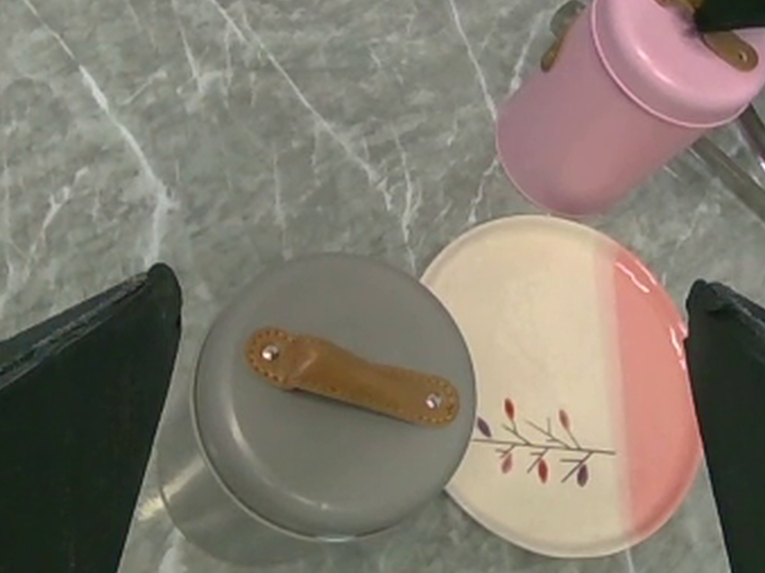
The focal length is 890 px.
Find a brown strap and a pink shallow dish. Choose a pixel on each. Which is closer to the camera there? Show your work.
Brown strap: at (295, 361), depth: about 31.1 cm
Pink shallow dish: at (582, 458), depth: about 52.7 cm
Depths: 31.1 < 52.7
Answer: brown strap
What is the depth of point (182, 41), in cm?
54.9
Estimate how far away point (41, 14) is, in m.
0.519
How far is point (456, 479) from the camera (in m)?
0.489
